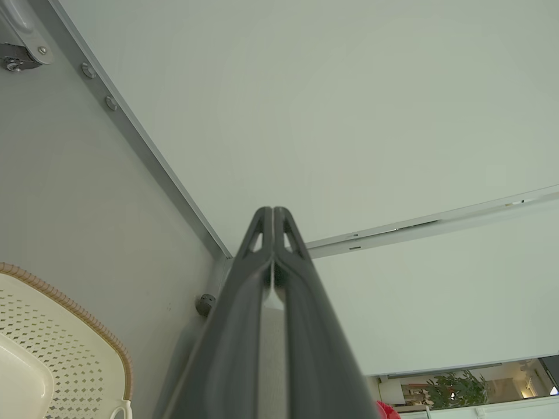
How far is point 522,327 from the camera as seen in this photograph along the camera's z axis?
107.4 centimetres

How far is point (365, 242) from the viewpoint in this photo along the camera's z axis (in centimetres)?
86.8

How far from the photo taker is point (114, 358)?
388 millimetres

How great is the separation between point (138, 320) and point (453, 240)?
83.5 cm

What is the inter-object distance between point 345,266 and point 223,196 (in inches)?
17.57

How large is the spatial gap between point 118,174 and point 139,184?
66 millimetres

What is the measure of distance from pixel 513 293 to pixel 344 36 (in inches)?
38.32

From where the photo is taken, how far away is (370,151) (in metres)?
0.675

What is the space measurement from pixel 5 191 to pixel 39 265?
0.125m

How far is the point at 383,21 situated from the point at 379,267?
67.5 centimetres

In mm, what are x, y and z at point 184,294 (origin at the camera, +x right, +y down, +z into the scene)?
(-254, 228, 764)

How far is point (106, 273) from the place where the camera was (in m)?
0.545

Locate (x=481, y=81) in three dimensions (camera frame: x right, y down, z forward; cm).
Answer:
(39.5, -25.0, 56.1)

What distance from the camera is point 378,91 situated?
0.586 metres

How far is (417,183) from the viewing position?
72.8 cm

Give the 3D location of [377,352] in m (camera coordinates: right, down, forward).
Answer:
(0.411, 0.604, 1.240)

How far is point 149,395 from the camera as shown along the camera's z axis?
57.0 centimetres

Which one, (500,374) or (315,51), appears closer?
(315,51)

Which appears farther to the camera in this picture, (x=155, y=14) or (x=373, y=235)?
(x=373, y=235)

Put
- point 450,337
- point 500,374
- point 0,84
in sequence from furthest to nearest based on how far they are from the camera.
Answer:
point 500,374 → point 450,337 → point 0,84

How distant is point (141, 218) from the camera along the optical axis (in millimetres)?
679

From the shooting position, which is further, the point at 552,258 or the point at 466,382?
the point at 466,382

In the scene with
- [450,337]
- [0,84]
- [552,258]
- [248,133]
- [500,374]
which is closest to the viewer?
[0,84]
